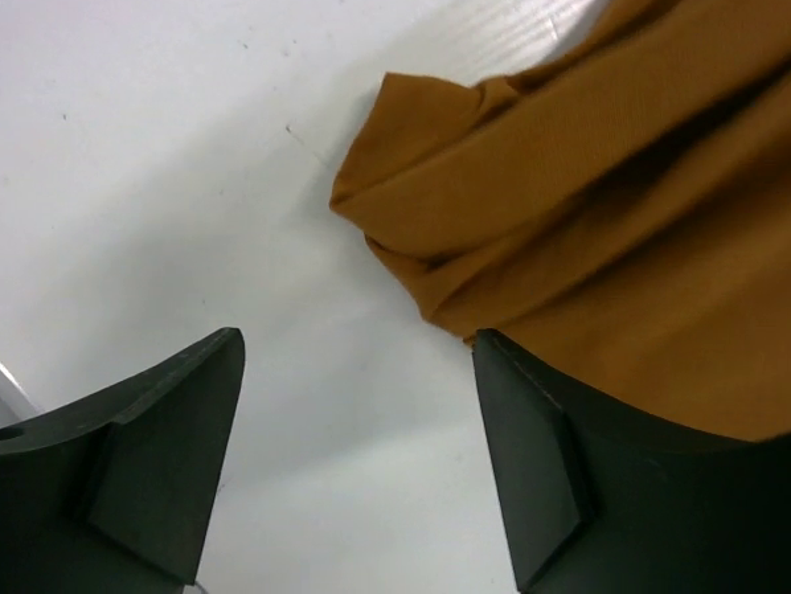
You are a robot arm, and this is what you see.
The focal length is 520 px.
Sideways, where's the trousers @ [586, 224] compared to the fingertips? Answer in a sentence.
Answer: The TCP must translate sideways to align with the trousers @ [586, 224], by 0.08 metres right.
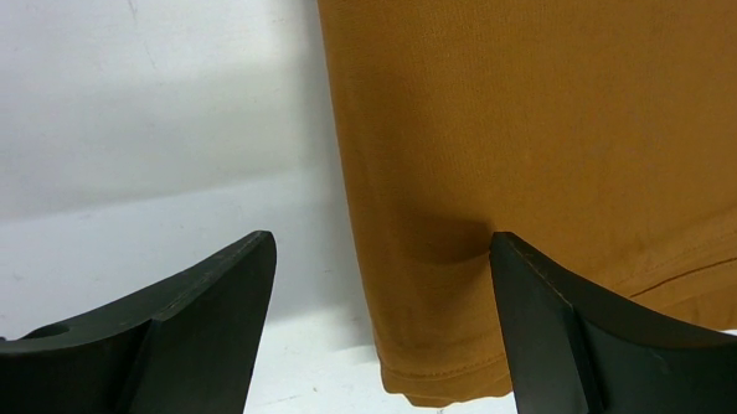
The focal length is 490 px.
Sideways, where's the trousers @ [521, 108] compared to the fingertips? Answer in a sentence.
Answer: The TCP must translate sideways to align with the trousers @ [521, 108], by 0.04 metres right.
